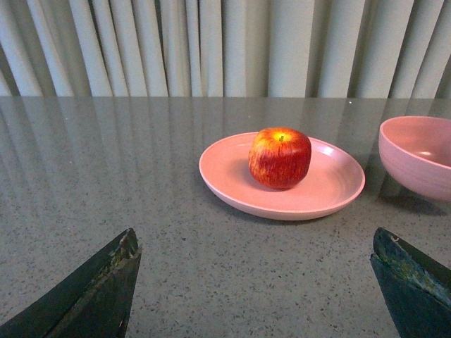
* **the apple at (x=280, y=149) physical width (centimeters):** 6.6
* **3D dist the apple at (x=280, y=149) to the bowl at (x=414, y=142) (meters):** 0.204
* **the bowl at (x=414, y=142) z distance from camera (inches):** 14.4
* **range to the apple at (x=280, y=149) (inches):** 11.6
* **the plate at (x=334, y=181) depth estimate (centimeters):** 34.2
